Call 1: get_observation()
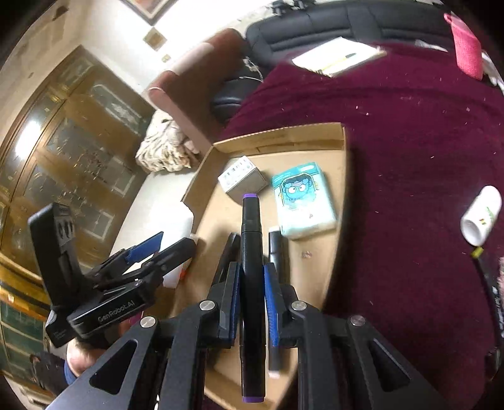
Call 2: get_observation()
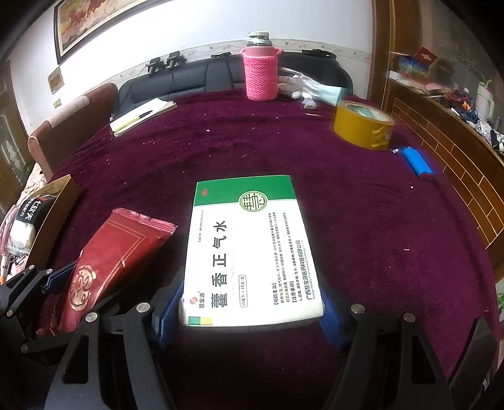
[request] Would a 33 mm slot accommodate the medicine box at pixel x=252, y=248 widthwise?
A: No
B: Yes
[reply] A
